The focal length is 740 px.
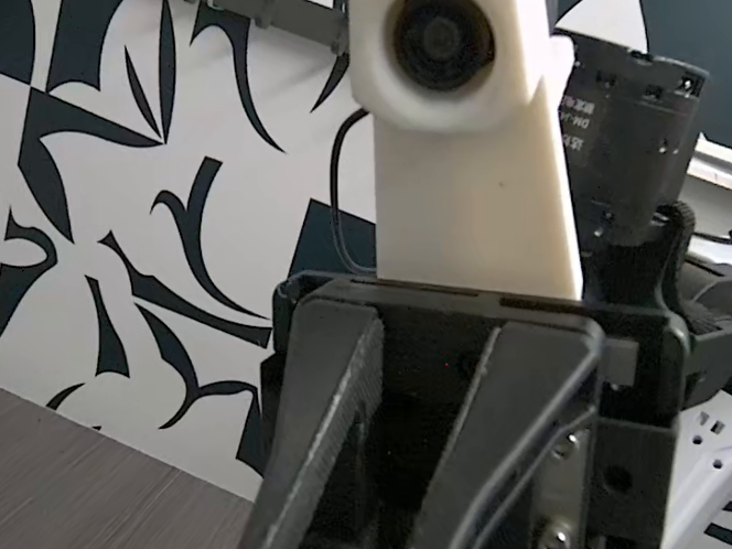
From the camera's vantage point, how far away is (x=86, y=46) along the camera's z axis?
774 millimetres

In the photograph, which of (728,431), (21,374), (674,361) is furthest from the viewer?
(21,374)

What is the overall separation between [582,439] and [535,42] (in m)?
0.075

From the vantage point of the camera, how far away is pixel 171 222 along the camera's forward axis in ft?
2.591

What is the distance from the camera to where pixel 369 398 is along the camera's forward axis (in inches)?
6.57

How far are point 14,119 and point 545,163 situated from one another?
779 mm

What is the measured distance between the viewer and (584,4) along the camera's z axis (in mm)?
680

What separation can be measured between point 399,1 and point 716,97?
615mm

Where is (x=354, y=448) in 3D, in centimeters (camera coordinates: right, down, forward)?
(-0.3, 3.6, 16.1)

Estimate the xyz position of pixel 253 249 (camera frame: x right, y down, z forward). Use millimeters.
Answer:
(-119, -23, 778)

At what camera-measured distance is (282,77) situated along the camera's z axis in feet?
2.429

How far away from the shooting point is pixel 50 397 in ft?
2.807

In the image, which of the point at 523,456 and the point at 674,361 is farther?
the point at 674,361

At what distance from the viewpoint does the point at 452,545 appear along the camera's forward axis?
11.6 cm

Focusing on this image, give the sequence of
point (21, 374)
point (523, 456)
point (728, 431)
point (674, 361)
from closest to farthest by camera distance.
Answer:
point (523, 456) → point (674, 361) → point (728, 431) → point (21, 374)

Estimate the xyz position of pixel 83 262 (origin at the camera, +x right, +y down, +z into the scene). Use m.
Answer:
(-0.317, -0.011, 0.819)

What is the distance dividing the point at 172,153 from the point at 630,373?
26.47 inches

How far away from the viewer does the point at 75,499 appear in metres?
0.662

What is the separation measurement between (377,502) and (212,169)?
632 mm

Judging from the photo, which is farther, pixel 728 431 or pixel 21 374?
pixel 21 374

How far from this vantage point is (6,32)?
790mm

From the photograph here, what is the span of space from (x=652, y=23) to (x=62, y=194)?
2.006ft

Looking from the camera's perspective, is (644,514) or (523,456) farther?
(644,514)
